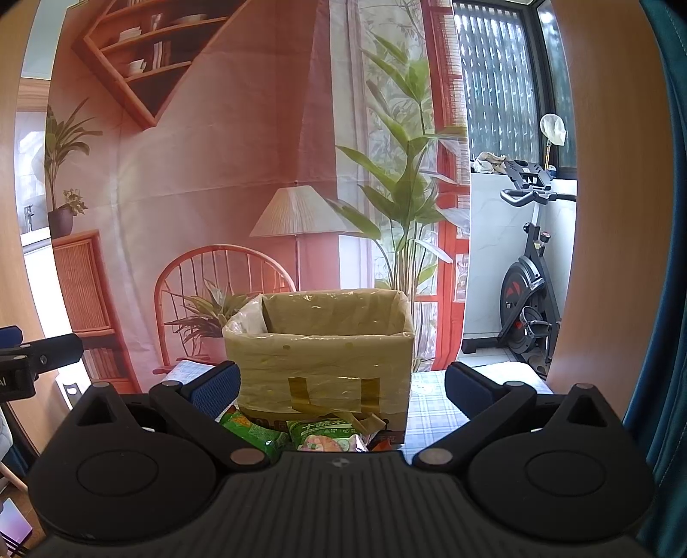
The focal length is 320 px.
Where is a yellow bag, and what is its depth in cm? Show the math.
Location: (313, 355)
Edges: (226, 353), (411, 368)
Size in the image = sqrt((411 - 226)**2 + (368 - 353)**2) = 186 px
True size ~ 28.6 cm
Depth = focal length * true size / size in the image = 320 * 28.6 / 186 = 49.2 cm
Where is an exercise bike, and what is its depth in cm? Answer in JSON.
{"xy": [530, 314], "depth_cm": 105.5}
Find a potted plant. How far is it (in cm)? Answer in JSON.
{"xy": [201, 328], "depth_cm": 81.3}
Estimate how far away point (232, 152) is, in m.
0.698
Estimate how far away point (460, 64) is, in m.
0.721
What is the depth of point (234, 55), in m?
0.617
